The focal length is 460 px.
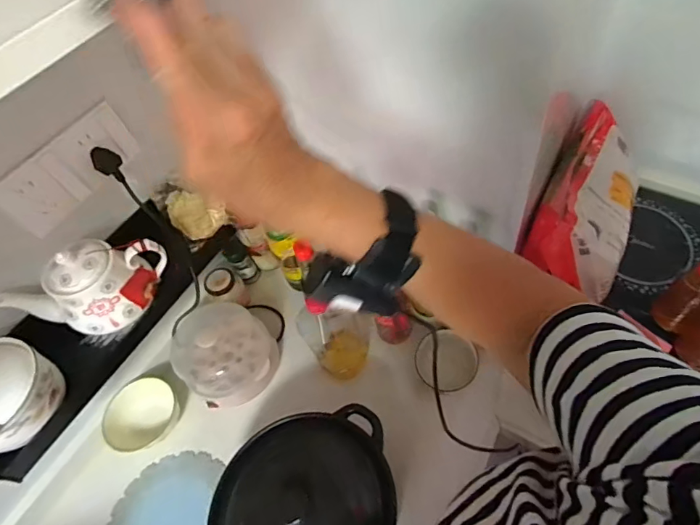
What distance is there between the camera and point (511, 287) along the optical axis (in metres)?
0.310

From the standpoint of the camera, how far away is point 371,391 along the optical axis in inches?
34.04

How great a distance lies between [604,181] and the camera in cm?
73.6

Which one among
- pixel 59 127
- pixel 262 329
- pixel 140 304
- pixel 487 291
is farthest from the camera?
pixel 262 329

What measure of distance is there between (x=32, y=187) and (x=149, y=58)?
1.504ft

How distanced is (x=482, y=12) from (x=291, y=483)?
0.612m

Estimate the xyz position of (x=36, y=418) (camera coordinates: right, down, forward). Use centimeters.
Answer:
(-35.4, 17.4, 59.9)

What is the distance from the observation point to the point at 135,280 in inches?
25.57

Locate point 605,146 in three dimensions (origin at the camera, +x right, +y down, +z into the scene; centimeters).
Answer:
(45.7, -20.7, 76.0)

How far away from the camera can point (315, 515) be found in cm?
64.0

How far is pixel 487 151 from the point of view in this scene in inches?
22.38

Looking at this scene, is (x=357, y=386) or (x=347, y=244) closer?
(x=347, y=244)

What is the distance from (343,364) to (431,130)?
459 mm

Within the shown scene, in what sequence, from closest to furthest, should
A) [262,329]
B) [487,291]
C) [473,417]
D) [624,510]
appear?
[624,510]
[487,291]
[473,417]
[262,329]

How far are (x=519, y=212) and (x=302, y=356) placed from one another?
0.496 meters

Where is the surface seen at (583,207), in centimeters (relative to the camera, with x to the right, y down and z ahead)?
(38.2, -9.0, 70.7)

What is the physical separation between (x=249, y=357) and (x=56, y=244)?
34.1 centimetres

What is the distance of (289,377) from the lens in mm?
906

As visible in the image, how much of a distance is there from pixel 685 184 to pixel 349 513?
89.2 centimetres

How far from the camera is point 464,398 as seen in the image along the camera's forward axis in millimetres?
745

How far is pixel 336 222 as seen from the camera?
0.968 ft

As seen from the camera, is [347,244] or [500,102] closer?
[347,244]

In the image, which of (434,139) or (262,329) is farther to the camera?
(262,329)
